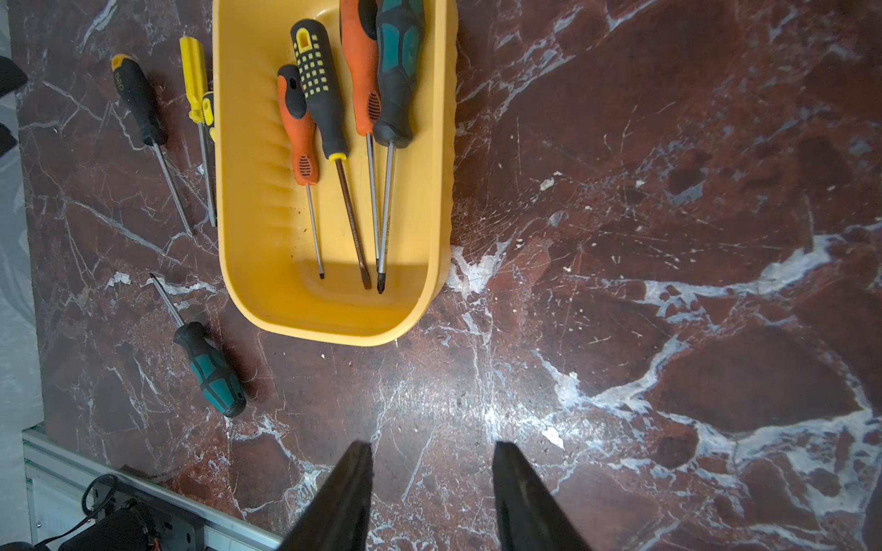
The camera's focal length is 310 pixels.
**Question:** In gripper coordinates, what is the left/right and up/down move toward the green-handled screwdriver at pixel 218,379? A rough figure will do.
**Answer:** 20 centimetres to the left; 12 centimetres down.

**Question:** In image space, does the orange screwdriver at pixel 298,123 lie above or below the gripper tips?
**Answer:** Above.

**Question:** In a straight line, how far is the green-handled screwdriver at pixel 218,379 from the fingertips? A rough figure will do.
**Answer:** Approximately 28 centimetres.

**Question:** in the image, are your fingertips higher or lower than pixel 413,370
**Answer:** Lower.

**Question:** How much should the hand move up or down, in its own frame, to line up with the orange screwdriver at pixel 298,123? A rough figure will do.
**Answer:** 8 centimetres up.

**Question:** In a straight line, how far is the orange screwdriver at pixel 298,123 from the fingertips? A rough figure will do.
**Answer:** Approximately 24 centimetres.

